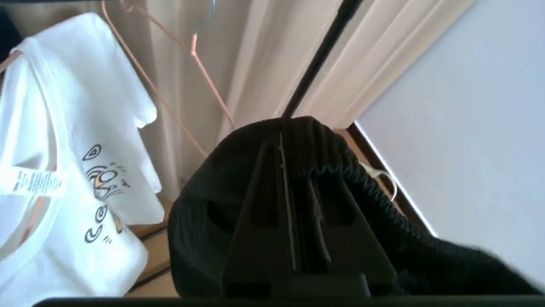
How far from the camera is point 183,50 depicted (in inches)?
25.18

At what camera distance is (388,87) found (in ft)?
4.805

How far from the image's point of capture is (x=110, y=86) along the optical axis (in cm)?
43.5

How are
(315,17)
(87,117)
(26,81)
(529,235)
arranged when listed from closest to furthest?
(26,81) → (87,117) → (315,17) → (529,235)

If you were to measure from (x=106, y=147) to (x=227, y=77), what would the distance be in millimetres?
339

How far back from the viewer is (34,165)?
0.288 metres

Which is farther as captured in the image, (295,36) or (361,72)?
(361,72)

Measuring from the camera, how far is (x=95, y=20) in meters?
0.381

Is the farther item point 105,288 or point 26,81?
point 105,288

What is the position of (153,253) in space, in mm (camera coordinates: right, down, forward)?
(-505, 438, 1197)

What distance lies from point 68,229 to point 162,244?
0.928 m

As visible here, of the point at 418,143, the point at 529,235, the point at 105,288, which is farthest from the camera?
the point at 418,143

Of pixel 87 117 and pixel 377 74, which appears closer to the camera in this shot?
pixel 87 117

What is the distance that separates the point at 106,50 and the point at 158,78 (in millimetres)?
153

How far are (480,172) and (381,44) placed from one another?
75.2cm

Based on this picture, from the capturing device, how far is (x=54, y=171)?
32.0 centimetres

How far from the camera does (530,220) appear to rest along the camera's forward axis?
1.134 m

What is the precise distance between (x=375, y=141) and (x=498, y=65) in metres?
0.706

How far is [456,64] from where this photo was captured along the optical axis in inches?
45.69

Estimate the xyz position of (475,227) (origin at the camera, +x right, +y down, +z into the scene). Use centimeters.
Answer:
(98.9, 36.3, 133.0)

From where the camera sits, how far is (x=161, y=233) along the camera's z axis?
1239mm

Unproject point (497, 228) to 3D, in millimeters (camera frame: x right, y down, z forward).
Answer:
(1032, 349, 1252)

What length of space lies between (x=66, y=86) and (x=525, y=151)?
1441 mm
